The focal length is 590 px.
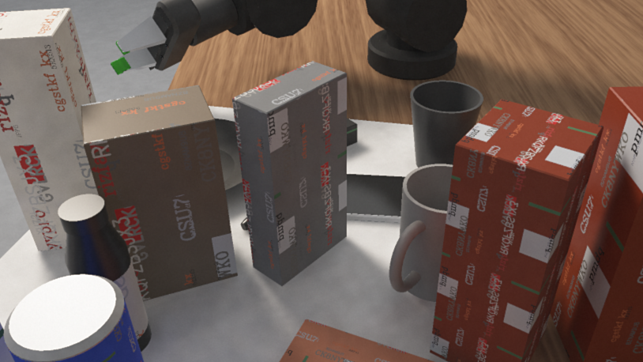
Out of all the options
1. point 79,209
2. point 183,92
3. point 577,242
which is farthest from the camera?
point 183,92

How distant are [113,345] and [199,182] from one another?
160 mm

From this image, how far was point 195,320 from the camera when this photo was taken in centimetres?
49.4

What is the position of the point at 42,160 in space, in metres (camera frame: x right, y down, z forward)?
(-0.243, -0.018, 0.516)

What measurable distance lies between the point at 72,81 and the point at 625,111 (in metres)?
0.420

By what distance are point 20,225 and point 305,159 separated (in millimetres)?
1568

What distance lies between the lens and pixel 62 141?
0.508m

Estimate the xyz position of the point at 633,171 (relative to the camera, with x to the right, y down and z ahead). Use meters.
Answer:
(0.187, -0.005, 0.349)

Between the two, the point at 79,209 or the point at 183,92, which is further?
the point at 183,92

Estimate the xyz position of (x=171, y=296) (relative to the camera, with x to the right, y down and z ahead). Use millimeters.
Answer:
(-131, 101, 518)

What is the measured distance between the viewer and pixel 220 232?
1.646ft

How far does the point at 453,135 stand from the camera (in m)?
0.617

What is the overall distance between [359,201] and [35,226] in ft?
1.025

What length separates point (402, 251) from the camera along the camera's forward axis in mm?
448

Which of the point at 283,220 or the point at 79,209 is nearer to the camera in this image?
the point at 79,209

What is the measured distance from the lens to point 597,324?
1.316 feet

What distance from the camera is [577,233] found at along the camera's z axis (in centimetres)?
43.1

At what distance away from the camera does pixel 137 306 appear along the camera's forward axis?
451mm

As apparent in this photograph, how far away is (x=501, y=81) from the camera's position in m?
0.851

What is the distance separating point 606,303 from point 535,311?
0.166 feet

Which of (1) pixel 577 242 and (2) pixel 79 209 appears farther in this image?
(1) pixel 577 242

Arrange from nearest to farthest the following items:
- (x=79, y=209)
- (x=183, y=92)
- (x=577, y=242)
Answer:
1. (x=79, y=209)
2. (x=577, y=242)
3. (x=183, y=92)

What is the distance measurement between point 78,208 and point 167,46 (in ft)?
1.210
